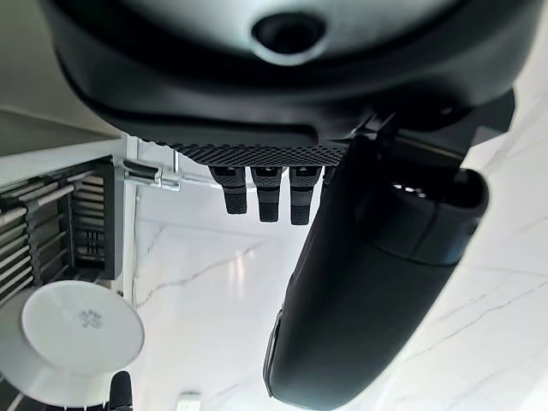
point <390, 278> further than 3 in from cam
nope
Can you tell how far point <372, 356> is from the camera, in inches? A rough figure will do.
3 in
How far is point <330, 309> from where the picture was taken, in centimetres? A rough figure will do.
7 cm
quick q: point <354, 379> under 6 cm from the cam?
nope
